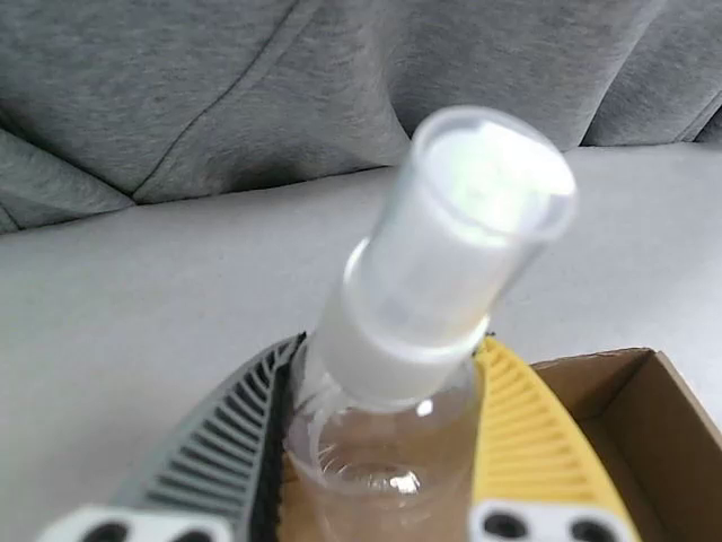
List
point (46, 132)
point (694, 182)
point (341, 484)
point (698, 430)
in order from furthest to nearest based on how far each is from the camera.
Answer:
1. point (694, 182)
2. point (46, 132)
3. point (698, 430)
4. point (341, 484)

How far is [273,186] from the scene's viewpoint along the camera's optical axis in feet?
1.115

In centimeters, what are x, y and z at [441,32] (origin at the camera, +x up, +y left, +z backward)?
(10.7, -3.5, -22.9)

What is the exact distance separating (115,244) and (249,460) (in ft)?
0.877

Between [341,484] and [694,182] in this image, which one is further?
[694,182]

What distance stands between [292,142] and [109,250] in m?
0.135

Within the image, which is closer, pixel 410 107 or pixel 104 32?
pixel 104 32

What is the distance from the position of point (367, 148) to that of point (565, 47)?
114 mm

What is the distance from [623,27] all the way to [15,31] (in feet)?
0.827

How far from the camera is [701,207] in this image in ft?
1.074

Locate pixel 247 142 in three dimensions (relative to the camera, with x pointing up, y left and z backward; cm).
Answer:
(6.8, 6.1, -26.8)

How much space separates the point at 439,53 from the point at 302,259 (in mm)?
134

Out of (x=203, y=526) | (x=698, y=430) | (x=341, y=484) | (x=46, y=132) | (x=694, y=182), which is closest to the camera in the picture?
(x=203, y=526)

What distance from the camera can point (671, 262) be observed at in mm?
296

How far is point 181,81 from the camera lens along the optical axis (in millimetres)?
221

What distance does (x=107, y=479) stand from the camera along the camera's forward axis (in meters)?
0.217

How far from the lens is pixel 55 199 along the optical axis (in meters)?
0.271

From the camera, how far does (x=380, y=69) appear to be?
0.788 ft

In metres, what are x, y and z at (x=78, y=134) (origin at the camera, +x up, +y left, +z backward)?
(0.064, 0.133, -0.238)

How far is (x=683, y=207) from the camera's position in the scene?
12.90 inches

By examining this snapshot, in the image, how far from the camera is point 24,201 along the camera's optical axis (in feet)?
0.910

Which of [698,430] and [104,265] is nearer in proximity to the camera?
[698,430]

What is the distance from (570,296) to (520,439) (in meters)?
0.203
